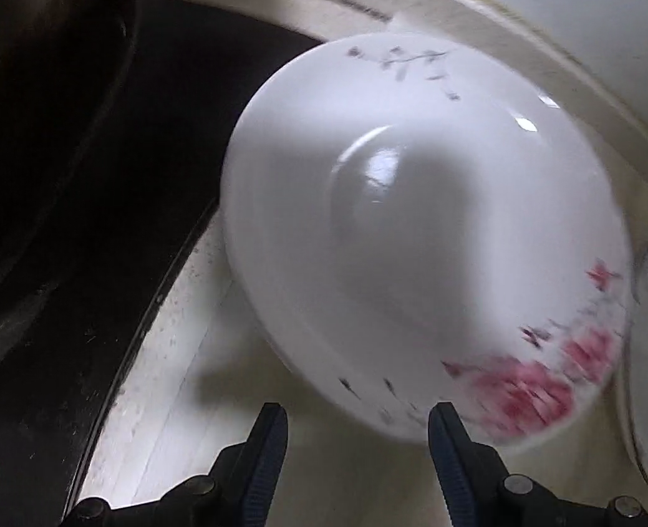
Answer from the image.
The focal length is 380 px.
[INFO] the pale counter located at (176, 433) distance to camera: 143 millimeters
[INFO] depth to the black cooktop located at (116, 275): 153 millimeters
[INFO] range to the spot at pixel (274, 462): 91 millimeters
